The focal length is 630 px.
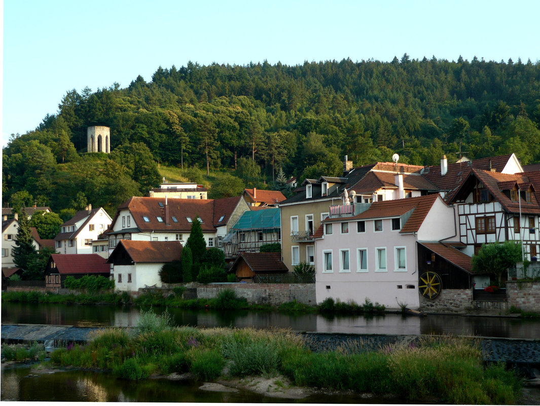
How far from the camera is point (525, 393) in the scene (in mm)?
16812

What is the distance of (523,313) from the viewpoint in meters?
29.9

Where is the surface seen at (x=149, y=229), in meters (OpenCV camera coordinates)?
(-12.11, 2.65, 62.75)

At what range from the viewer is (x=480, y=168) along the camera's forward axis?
46.7m

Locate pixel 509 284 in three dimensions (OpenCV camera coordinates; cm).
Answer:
(1183, 400, 3084)

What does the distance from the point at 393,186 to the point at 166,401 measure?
30.3 meters

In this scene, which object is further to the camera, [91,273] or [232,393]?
[91,273]

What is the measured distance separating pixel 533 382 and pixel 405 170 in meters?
34.3

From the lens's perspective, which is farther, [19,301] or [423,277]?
[19,301]

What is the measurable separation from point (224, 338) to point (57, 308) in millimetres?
31493

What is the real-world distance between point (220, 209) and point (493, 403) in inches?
2138

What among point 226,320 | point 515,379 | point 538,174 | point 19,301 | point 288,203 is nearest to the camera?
point 515,379

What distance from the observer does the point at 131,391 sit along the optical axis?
1905 centimetres

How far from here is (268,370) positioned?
63.6ft

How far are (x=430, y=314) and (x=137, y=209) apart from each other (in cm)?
3863

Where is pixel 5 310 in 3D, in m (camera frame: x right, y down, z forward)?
(-19.81, 8.10, 46.91)

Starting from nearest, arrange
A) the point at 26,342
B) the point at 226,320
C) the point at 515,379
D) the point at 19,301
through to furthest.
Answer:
the point at 515,379 < the point at 26,342 < the point at 226,320 < the point at 19,301

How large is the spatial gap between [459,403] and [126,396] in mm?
9447

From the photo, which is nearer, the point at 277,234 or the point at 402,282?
the point at 402,282

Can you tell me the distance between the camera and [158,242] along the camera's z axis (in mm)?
56594

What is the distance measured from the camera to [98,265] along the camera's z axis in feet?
208

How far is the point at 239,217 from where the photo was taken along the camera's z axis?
65.9 meters

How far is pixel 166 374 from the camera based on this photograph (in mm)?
20828
